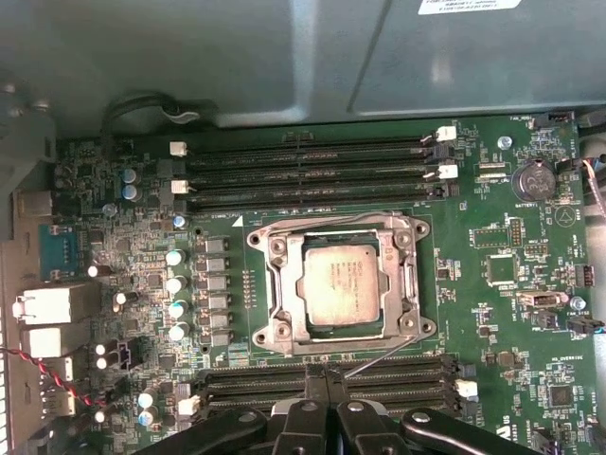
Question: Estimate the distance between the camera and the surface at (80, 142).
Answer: 213 millimeters

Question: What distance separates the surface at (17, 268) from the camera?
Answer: 183 millimeters

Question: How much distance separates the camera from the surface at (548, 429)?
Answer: 211 millimeters

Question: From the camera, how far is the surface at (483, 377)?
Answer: 211 millimeters

